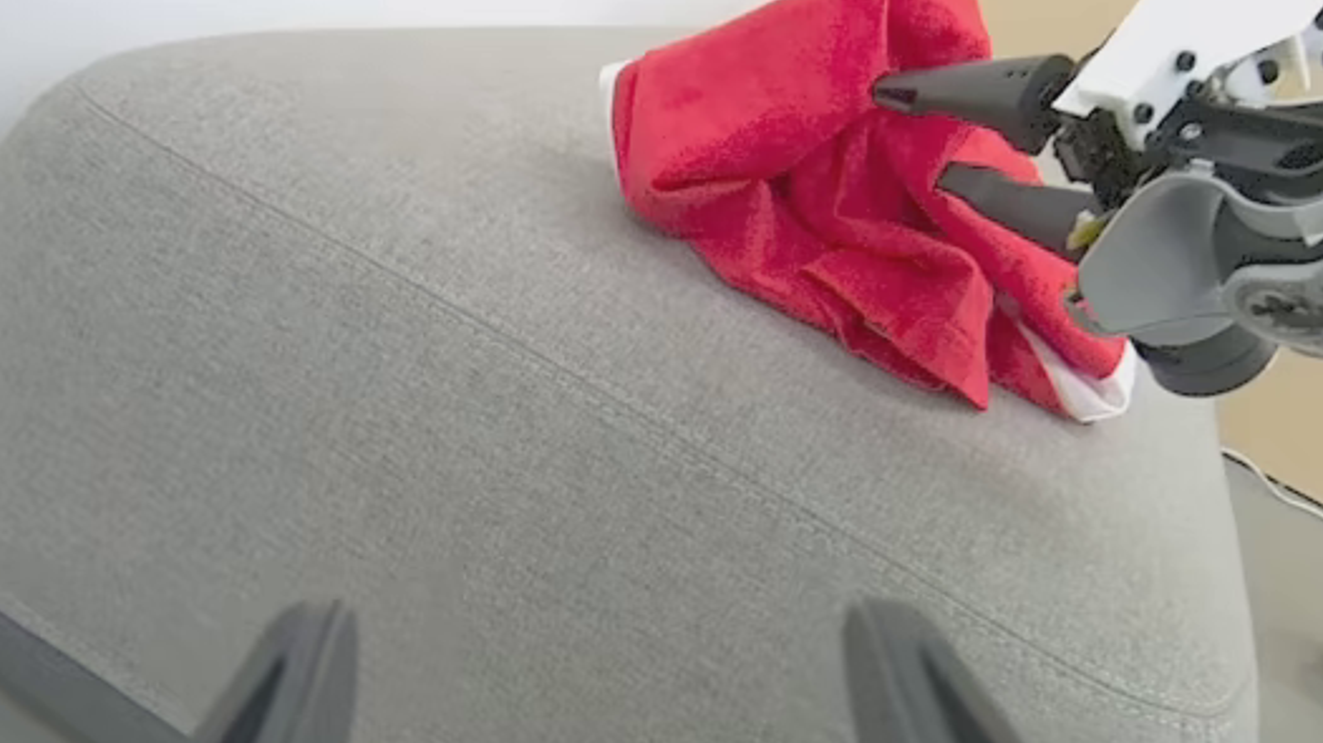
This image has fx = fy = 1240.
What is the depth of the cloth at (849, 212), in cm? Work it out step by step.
Actual size ≈ 14.9 cm
Endpoints: (761, 8), (925, 387)
Apparent size = √((925 - 761)² + (387 - 8)²) = 413 px
Distance = focal length · actual size / apparent size = 1240 · 14.9 / 413 = 44.7 cm
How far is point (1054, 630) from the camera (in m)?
0.405
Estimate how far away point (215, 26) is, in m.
0.619
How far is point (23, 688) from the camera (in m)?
0.624
